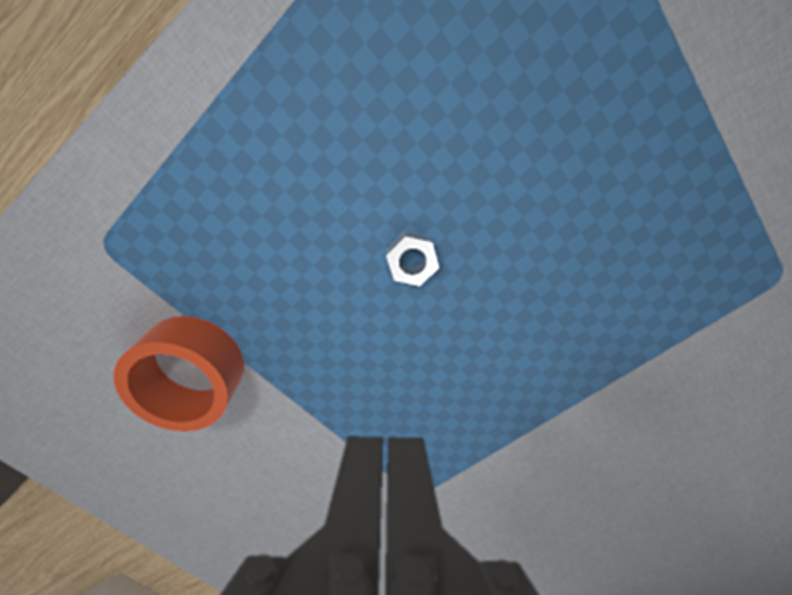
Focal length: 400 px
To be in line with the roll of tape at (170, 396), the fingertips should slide 21.8 centimeters to the left.
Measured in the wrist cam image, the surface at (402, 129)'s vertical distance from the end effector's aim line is 7.9 centimeters up.
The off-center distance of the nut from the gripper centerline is 1.9 centimeters to the right.
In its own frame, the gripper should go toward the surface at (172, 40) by 15.3 centimeters to the left and 13.5 centimeters up.
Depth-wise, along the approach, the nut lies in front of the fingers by 25.0 centimeters.
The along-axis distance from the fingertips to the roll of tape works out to 24.4 centimeters.
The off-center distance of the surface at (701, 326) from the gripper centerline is 30.0 centimeters to the right.
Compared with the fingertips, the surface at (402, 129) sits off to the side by 1.0 centimeters to the right.
